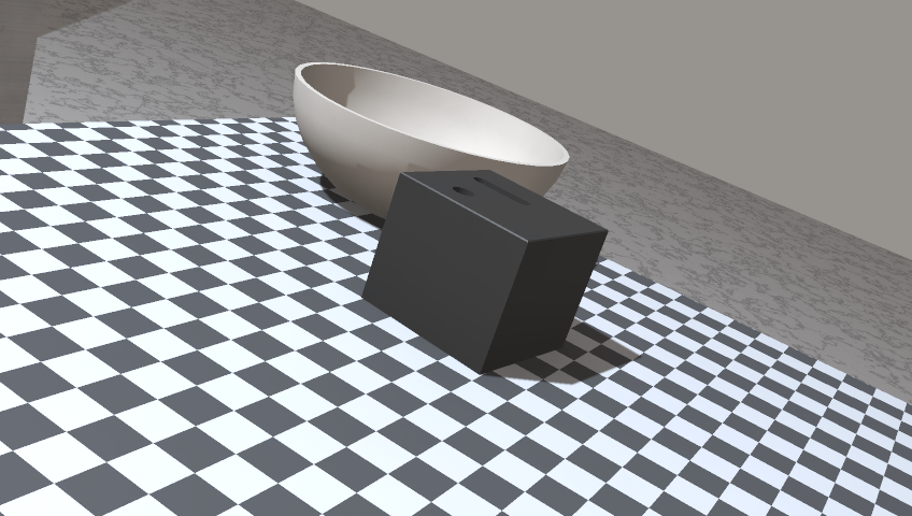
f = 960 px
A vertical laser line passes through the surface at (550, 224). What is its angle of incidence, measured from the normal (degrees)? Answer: about 0°
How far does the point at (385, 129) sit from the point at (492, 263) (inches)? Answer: about 4.4 inches
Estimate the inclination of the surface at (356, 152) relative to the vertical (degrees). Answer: about 21°
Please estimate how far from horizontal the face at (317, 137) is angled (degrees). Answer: about 67°
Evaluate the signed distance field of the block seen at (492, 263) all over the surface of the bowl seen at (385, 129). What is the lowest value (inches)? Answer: about 0.8 inches
